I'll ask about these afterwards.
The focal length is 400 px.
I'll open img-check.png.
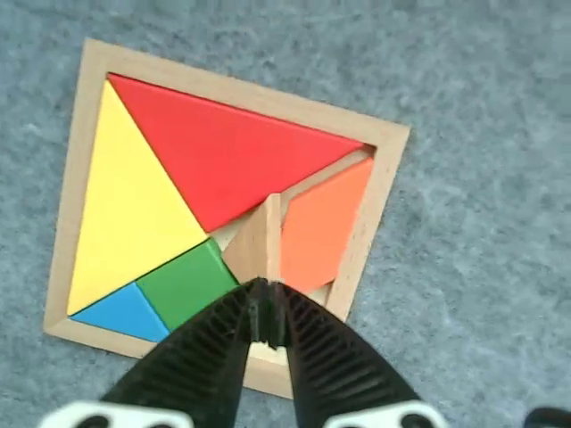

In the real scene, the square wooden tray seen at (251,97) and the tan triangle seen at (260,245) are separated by 2 inches, point to point.
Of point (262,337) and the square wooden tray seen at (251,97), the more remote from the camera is the square wooden tray seen at (251,97).
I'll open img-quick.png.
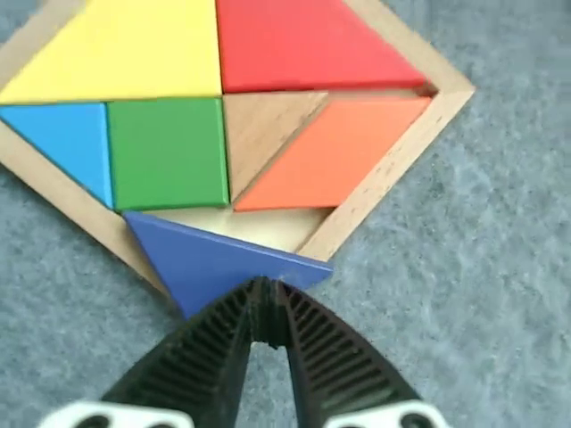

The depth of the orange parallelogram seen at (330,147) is 5 inches.
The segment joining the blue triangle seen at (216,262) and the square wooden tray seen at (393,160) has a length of 3 inches.
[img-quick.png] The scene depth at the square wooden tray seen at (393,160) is 5 inches.
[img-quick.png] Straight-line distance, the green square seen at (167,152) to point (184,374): 3 inches.
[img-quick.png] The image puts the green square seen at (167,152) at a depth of 5 inches.
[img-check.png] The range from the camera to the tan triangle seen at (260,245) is 6 inches.
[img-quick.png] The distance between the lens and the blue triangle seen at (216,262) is 5 inches.
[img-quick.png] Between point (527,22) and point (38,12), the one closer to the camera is point (38,12).
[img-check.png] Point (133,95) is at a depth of 6 inches.
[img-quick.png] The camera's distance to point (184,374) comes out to 3 inches.
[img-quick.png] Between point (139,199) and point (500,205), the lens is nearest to point (139,199).
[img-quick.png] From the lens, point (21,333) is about 5 inches away.
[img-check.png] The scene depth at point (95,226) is 6 inches.
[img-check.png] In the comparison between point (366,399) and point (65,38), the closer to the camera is point (366,399).
